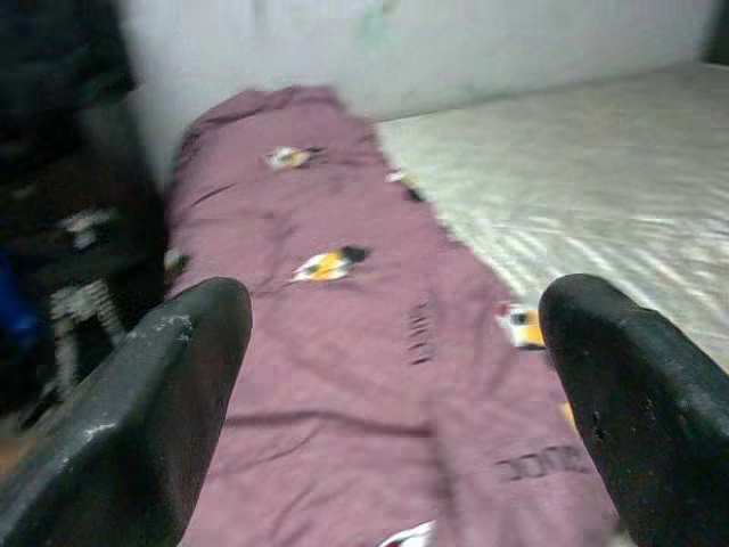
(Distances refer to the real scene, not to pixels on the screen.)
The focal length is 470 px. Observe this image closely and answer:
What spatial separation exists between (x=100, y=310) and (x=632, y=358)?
42.06 inches

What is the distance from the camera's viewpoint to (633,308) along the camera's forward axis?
75 millimetres

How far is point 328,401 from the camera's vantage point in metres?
0.487

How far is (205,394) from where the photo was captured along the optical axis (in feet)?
0.254

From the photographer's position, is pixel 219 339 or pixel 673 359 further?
pixel 219 339

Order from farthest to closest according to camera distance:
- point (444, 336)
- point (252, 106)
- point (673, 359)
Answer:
point (252, 106), point (444, 336), point (673, 359)

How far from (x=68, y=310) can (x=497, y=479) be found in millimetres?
919

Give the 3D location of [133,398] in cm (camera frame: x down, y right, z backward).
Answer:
(1.6, -2.9, -5.8)

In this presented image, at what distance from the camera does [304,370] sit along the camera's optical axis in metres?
0.531

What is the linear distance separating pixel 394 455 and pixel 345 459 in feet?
0.150

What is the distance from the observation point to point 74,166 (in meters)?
0.903

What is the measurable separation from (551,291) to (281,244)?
715 mm

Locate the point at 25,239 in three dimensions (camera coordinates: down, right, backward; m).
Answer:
(-0.066, -0.694, -0.939)

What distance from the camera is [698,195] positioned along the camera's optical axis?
0.818 m

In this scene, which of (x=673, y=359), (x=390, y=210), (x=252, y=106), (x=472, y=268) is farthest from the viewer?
(x=252, y=106)

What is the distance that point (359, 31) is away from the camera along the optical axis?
4.013 feet

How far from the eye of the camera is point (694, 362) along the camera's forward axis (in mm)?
63

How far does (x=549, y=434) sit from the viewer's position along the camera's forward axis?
389mm

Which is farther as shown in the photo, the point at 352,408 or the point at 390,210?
the point at 390,210

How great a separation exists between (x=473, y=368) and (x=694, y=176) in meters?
0.686

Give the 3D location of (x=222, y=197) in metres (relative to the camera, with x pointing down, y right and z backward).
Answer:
(-0.149, -0.291, -0.930)

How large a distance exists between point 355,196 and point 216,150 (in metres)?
0.386
